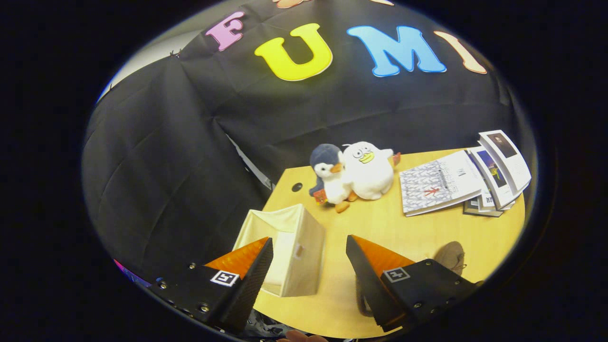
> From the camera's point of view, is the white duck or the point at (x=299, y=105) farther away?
The point at (x=299, y=105)
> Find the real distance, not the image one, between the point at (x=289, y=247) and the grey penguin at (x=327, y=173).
29.4 centimetres
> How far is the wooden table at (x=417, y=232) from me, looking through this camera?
30.6 centimetres
